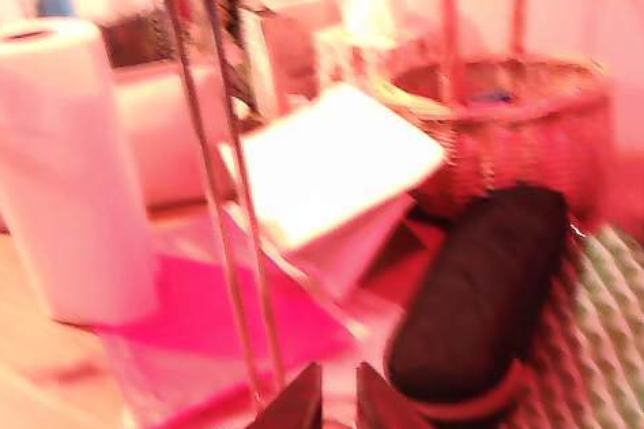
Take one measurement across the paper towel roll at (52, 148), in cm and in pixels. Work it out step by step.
True size ≈ 23.2 cm
Edges: (11, 25), (110, 323)
Apparent size = √((110 − 11)² + (323 − 25)²) = 314 px
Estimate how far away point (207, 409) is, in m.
0.400
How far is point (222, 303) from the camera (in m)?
0.497
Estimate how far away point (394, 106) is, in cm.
54.4
